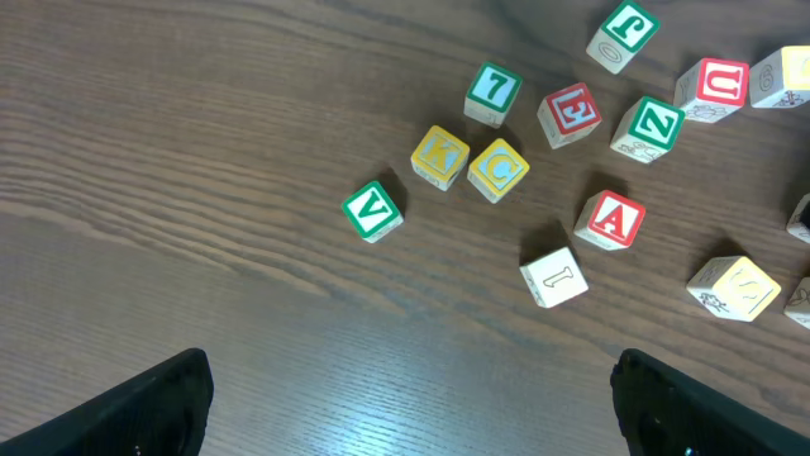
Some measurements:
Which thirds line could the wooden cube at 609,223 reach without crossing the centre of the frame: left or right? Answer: right
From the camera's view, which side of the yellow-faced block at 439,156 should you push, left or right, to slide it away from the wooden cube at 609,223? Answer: right
